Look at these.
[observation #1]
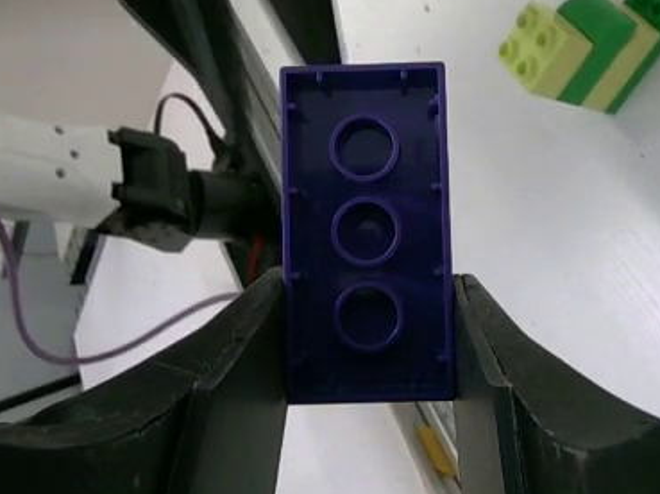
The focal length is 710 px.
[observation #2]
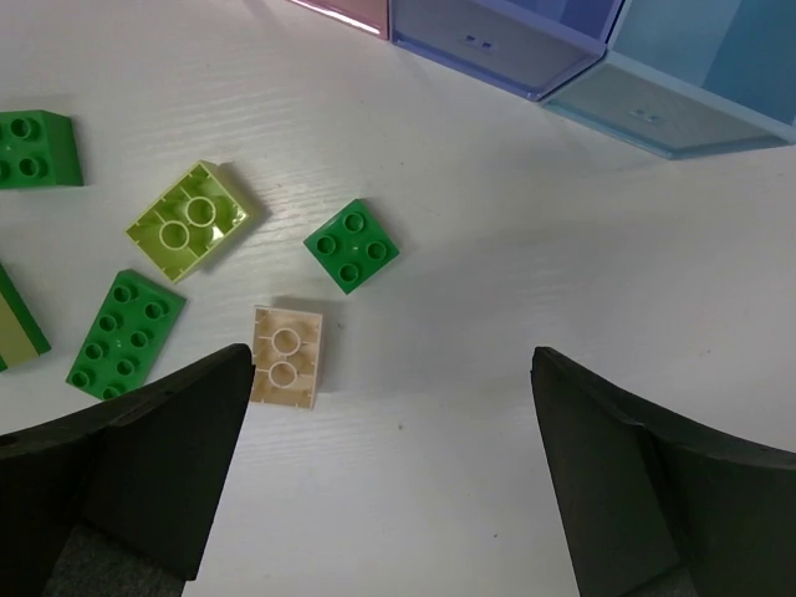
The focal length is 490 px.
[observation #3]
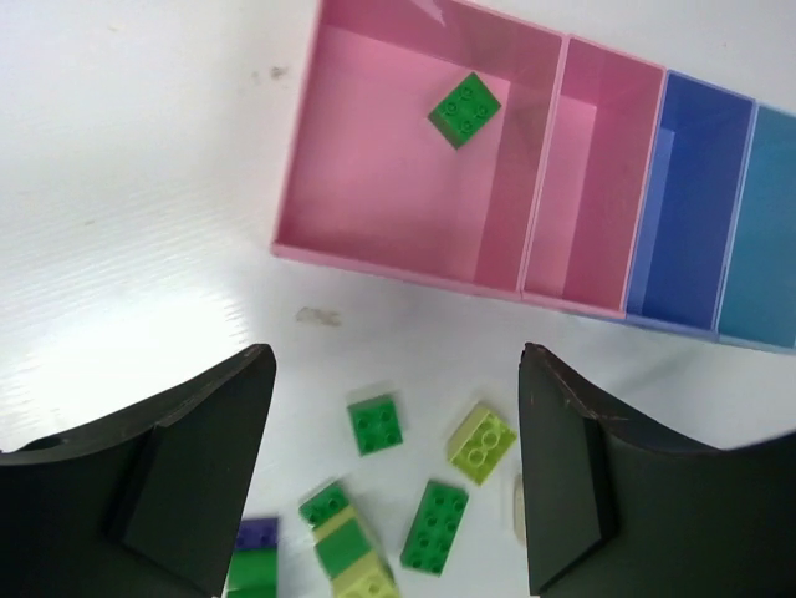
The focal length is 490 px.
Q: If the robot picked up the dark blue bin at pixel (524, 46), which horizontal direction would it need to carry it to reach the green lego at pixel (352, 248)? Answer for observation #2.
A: Left.
